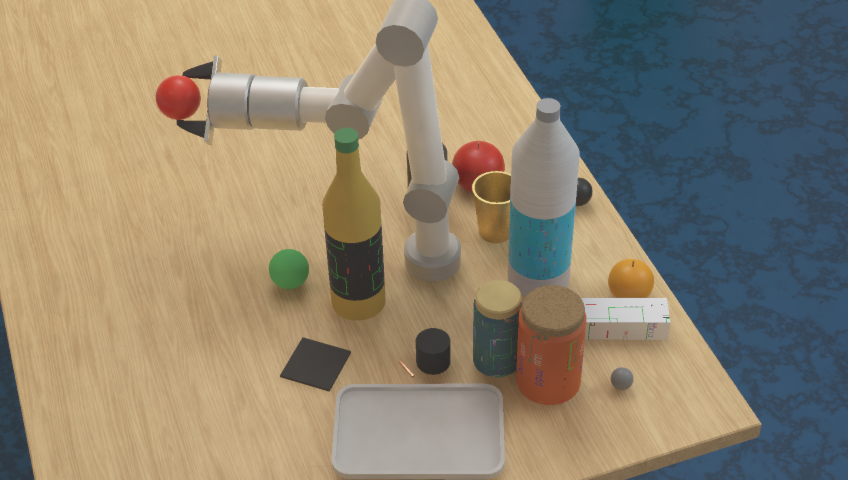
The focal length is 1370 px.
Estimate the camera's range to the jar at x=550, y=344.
1.69 m
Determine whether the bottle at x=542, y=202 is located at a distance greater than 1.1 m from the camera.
Yes
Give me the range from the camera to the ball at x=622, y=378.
1.78 m
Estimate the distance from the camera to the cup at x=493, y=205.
1.93 m
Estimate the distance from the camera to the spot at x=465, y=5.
2.43 m
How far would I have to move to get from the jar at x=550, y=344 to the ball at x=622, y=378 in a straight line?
0.14 m
